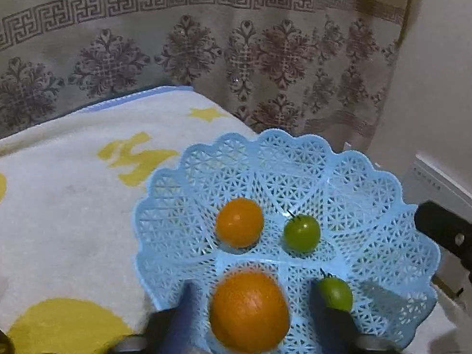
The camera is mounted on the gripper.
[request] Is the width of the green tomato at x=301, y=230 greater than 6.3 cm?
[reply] no
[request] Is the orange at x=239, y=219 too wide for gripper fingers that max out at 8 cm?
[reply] no
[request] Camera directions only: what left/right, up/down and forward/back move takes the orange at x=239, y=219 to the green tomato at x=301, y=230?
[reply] right by 4.7 cm, down by 0.8 cm and back by 0.4 cm
